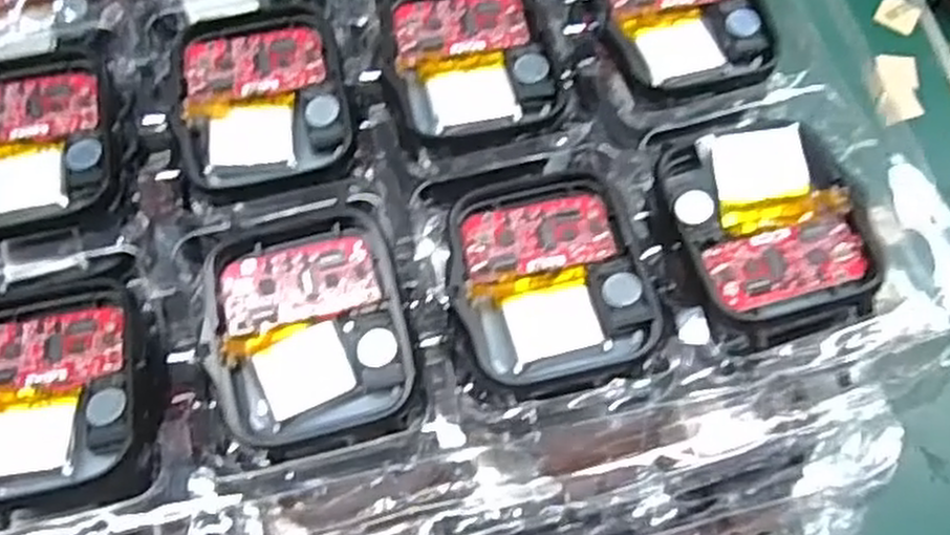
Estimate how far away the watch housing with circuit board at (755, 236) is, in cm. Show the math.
Endpoints: (730, 129), (798, 338)
Physical span ≈ 4.5 cm
Span in the image = √((798 - 730)² + (338 - 129)²) = 220 px
Focal length ≈ 830 px
Depth = focal length × physical span / span in the image = 830 × 4.5 / 220 = 17.0 cm
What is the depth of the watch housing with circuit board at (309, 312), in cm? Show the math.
Endpoints: (275, 222), (327, 436)
Physical span ≈ 4.3 cm
Span in the image = √((327 - 275)² + (436 - 222)²) = 220 px
Depth = focal length × physical span / span in the image = 830 × 4.3 / 220 = 16.2 cm
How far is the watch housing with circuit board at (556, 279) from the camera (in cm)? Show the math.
Endpoints: (452, 303), (660, 303)
Physical span ≈ 4.2 cm
Span in the image = 660 - 452 = 208 px
Depth = focal length × physical span / span in the image = 830 × 4.2 / 208 = 16.8 cm
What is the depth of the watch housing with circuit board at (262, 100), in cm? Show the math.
Endpoints: (262, 10), (262, 192)
Physical span ≈ 4.1 cm
Span in the image = 192 - 10 = 182 px
Depth = focal length × physical span / span in the image = 830 × 4.1 / 182 = 18.7 cm
